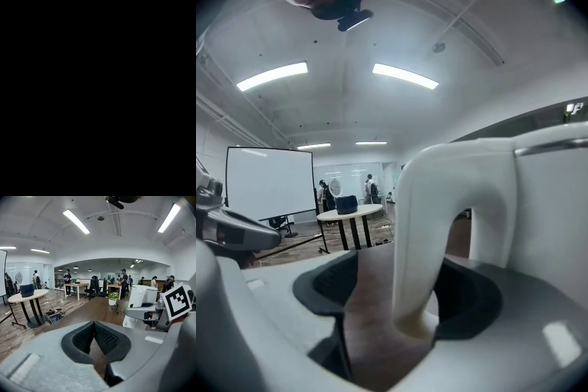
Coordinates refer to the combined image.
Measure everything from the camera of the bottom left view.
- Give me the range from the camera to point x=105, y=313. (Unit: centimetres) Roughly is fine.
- Approximately 47 centimetres.
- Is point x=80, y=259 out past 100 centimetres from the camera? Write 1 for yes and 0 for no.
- 1
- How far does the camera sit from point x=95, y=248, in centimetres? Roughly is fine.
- 276 centimetres from the camera.
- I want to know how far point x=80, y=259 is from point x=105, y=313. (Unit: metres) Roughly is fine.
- Somewhere around 3.78 metres.
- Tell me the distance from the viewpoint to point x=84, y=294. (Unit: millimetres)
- I'd say 3636 millimetres.
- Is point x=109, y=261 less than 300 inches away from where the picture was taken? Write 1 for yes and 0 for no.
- 1
